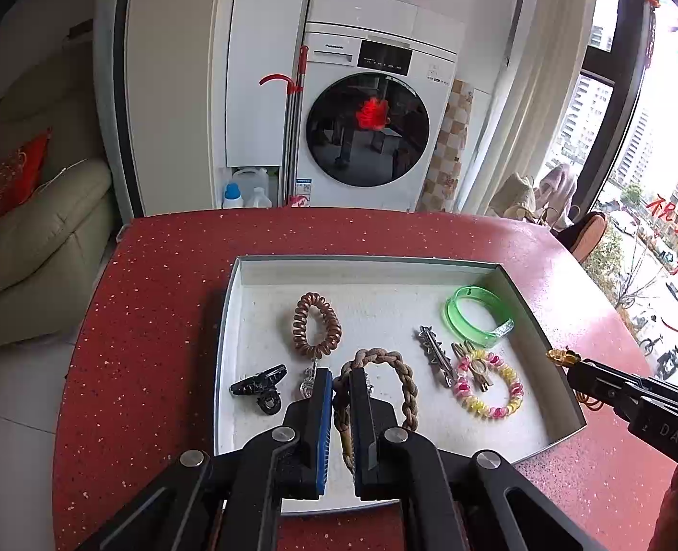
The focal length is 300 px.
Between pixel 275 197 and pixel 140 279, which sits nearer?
pixel 140 279

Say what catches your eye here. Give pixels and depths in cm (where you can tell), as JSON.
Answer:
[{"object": "green bangle", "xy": [479, 316]}, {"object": "brown coil tie", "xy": [317, 325]}, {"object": "white tray", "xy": [241, 279]}, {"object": "red desk", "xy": [156, 308], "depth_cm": 24.7}, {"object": "braided brown hair tie", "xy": [386, 384]}, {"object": "silver hair clip", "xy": [436, 353], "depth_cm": 23.9}]

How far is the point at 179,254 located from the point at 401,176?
3.620 ft

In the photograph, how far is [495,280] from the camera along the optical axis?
1.029ft

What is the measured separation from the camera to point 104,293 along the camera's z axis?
0.810 feet

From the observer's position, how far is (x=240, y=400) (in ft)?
0.633

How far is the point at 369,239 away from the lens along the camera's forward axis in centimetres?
37.1

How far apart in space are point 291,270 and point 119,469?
0.760 feet

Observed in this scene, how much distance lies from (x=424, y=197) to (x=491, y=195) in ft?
1.169

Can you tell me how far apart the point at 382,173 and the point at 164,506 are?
1278mm

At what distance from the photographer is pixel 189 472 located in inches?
2.22

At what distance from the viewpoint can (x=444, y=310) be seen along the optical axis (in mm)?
288

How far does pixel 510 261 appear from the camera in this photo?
0.391m

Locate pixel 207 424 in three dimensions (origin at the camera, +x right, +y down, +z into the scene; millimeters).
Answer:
(-95, 105, 179)

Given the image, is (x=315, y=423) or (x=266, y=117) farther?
(x=266, y=117)

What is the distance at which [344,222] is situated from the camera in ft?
1.288

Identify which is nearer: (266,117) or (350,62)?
(350,62)

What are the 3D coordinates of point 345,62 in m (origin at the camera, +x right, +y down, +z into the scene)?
(0.021, -0.766, 0.857)
